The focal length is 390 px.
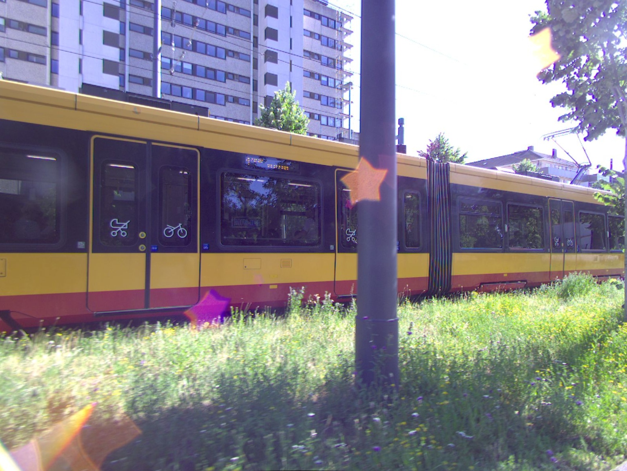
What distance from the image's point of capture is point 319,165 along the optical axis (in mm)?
7274

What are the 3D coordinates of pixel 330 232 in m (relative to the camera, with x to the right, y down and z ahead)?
(0.31, -0.05, 7.32)

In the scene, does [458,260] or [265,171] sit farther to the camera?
[458,260]

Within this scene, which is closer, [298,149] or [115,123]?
[115,123]

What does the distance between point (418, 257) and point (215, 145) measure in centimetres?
508

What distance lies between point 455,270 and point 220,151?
243 inches

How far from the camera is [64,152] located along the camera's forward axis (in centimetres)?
504

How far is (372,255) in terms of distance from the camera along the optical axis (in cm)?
311

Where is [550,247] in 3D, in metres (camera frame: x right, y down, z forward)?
(7.07, 0.33, 11.69)

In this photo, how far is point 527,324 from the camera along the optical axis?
5.93m

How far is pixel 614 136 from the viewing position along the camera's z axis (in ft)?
22.1

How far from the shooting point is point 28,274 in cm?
478

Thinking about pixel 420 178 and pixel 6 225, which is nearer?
pixel 6 225

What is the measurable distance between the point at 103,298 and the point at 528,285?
12734mm

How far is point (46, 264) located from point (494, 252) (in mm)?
9749

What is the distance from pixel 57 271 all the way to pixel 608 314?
8.45m

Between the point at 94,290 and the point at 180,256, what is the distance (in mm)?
1227

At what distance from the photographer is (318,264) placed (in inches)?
282

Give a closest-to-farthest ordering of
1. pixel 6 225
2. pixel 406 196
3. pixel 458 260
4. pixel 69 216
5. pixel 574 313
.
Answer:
pixel 6 225 → pixel 69 216 → pixel 574 313 → pixel 406 196 → pixel 458 260

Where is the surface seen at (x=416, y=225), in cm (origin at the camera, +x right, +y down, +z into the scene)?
(233, -23, 876)

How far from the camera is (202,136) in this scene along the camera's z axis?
239 inches

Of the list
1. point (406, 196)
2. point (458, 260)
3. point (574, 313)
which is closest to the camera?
point (574, 313)

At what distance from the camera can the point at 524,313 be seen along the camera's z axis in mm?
6587
